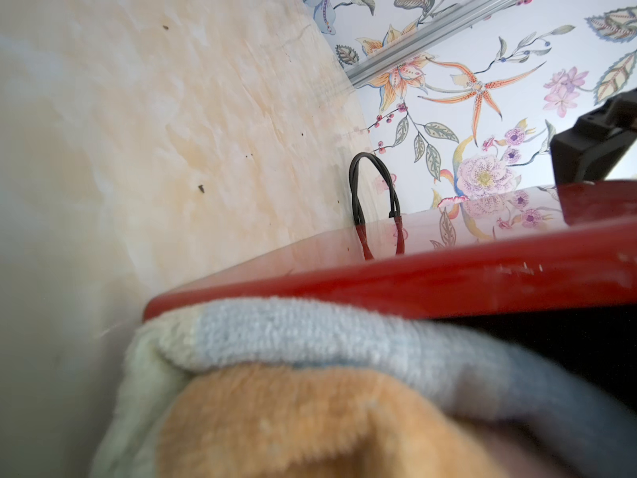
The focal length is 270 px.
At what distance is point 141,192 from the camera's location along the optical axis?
10.3cm

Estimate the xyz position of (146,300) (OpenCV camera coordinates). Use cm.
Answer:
(-6.0, 2.0, 9.4)

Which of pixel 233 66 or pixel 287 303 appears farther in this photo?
pixel 233 66

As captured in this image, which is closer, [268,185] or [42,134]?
[42,134]

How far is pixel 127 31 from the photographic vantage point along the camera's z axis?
0.115 metres

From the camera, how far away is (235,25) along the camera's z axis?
0.676 feet

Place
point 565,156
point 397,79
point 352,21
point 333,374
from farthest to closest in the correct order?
point 397,79 → point 352,21 → point 565,156 → point 333,374

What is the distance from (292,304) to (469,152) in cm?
72.1

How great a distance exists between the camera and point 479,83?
62.7 centimetres

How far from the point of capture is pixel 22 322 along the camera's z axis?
6.6 cm

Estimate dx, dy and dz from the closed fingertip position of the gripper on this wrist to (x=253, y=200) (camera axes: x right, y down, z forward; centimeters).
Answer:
(-4.2, -7.0, 7.0)

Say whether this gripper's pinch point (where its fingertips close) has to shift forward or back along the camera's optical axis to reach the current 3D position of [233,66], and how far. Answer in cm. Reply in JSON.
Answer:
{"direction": "forward", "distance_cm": 9.1}

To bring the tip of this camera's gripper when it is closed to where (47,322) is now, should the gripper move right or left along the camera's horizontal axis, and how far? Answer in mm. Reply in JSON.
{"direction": "left", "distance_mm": 72}

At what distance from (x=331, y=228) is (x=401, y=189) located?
0.492 meters

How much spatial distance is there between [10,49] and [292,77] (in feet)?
0.833

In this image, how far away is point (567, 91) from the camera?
1.847 ft

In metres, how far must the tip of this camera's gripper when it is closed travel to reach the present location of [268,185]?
0.128

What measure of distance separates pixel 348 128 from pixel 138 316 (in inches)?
18.70

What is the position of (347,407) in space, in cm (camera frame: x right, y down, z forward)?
(0.5, 2.6, 4.6)

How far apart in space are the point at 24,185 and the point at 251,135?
0.425 feet

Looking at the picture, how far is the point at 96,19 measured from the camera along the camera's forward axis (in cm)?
10.3

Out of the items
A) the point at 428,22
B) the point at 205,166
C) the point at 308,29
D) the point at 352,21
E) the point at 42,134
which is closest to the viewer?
the point at 42,134

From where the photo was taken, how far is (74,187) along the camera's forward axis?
8.3 centimetres

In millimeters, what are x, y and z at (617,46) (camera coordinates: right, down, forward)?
(618, -370, 529)

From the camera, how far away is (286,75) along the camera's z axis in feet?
0.913

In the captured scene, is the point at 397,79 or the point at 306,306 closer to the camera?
the point at 306,306

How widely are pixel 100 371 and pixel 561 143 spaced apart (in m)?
0.272
